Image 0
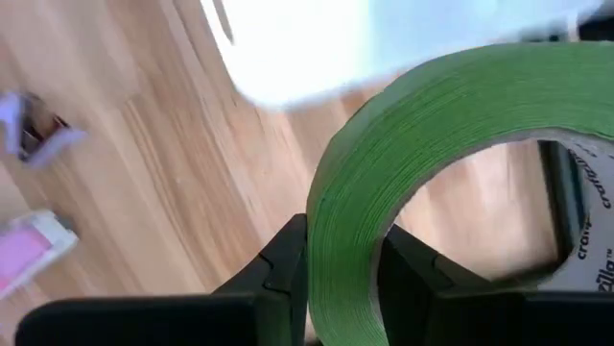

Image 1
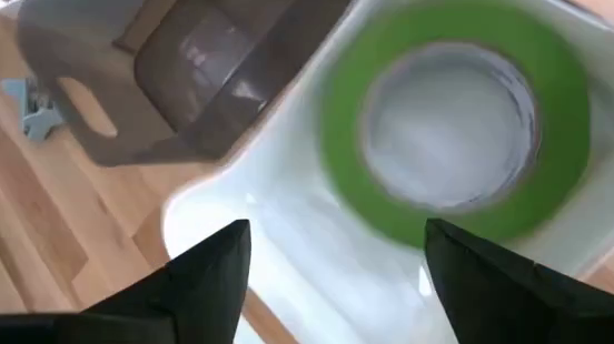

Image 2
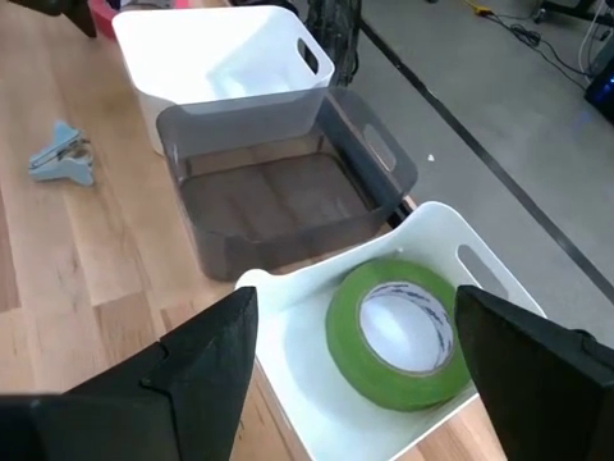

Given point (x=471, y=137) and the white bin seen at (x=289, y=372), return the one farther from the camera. point (x=471, y=137)
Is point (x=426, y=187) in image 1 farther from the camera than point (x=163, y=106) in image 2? No.
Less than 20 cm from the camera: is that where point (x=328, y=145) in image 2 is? No.
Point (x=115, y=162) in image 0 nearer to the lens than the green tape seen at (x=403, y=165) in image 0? No.
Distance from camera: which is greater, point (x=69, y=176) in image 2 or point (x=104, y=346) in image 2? point (x=69, y=176) in image 2
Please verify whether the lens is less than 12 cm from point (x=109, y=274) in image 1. No.
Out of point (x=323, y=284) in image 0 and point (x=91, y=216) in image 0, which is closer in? point (x=323, y=284) in image 0
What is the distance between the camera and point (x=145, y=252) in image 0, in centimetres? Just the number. 26.9
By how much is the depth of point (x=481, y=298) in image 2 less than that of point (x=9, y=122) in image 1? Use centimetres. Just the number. 26.2
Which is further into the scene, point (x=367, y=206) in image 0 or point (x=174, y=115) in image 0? point (x=174, y=115) in image 0
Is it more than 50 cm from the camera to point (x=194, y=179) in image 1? No.
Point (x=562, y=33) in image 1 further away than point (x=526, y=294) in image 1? Yes.
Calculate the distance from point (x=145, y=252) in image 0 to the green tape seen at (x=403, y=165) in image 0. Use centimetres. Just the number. 26.4
